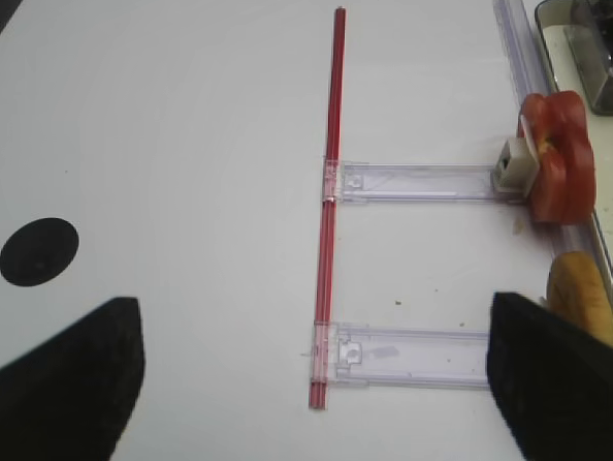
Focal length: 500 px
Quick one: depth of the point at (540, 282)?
Roughly 332 mm.

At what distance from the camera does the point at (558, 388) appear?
Roughly 92 mm.

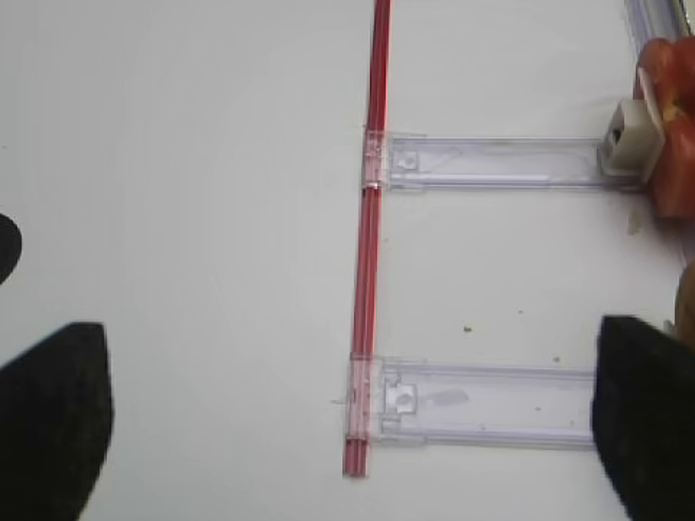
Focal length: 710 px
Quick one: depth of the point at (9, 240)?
Roughly 368 mm.

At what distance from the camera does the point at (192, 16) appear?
Roughly 444 mm.

